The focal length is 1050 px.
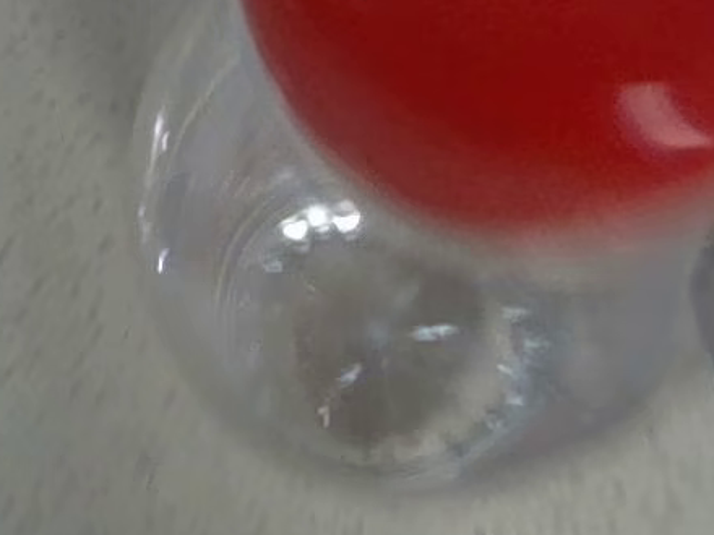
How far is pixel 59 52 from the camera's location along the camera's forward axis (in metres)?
0.266

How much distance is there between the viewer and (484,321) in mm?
253

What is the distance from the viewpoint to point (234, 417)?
0.247 metres

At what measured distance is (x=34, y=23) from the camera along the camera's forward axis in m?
0.266

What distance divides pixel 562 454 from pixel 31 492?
0.416 feet

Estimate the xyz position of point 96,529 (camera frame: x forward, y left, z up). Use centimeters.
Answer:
(24.4, 6.3, -6.3)

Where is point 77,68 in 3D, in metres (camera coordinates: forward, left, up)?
(0.265, 0.073, 0.051)

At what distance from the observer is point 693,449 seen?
0.254 m

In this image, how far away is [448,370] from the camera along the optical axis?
0.822 ft

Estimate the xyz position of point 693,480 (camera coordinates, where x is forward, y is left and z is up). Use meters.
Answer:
(0.253, -0.077, -0.050)

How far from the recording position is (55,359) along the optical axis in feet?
0.822

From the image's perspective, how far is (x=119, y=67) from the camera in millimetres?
265

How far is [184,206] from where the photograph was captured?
0.831 feet
